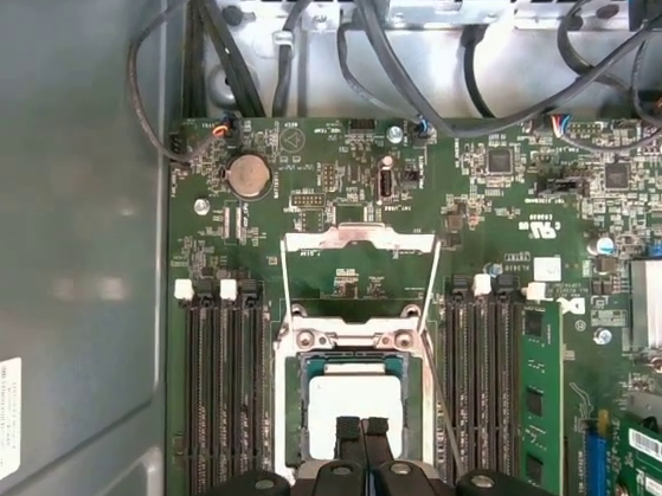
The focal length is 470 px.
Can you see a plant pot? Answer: No
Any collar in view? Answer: No
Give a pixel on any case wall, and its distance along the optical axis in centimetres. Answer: x=68, y=227, 15 cm
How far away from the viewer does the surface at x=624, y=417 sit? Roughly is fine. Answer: 20 cm
